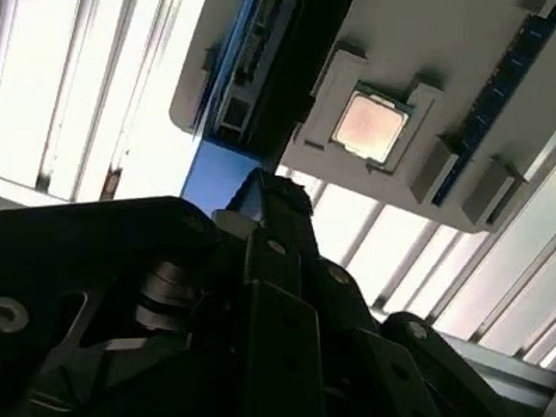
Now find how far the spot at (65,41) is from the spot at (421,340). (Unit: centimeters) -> 26.6cm.
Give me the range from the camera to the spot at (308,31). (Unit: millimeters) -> 154mm.
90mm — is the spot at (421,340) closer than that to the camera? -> No.
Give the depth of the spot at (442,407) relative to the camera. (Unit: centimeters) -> 10.6cm.
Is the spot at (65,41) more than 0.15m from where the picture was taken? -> Yes.
